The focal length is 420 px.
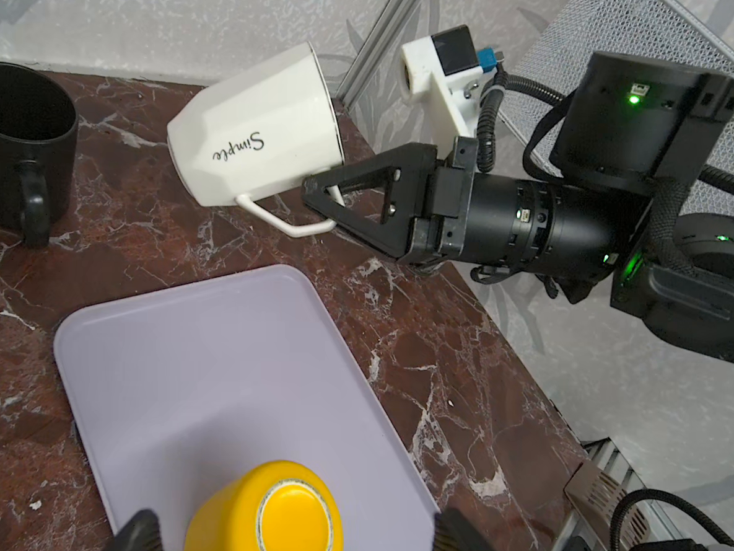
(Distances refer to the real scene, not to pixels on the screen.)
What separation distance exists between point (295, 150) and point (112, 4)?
397 millimetres

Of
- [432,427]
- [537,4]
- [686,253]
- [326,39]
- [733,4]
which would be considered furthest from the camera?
[326,39]

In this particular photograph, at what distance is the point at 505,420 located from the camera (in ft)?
1.909

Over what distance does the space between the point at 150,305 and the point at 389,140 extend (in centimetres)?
60.9

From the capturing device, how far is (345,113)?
31.36 inches

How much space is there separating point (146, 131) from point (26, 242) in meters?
0.227

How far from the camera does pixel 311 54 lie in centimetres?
26.4

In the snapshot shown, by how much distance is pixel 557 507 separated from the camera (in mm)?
550

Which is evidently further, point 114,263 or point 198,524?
point 114,263

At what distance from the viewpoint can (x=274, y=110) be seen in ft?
0.847

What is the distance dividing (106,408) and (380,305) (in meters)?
0.347

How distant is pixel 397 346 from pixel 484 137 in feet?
0.980

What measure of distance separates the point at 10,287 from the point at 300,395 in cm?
26.7

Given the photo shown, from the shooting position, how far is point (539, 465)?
22.61 inches

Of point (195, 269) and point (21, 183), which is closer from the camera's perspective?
point (21, 183)

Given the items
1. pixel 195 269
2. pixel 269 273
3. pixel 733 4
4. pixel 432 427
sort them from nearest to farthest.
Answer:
1. pixel 195 269
2. pixel 269 273
3. pixel 432 427
4. pixel 733 4

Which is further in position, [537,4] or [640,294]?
[537,4]

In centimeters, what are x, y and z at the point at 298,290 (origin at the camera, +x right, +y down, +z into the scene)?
(-8.2, 1.7, 47.8)

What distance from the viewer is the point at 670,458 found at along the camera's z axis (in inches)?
26.29

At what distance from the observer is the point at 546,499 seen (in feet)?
1.787

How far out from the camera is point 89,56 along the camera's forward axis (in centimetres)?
49.0

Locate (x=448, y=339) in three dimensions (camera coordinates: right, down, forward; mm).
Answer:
(107, 84, 603)

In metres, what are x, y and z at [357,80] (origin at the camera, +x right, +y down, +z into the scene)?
(-0.026, -0.352, 0.835)
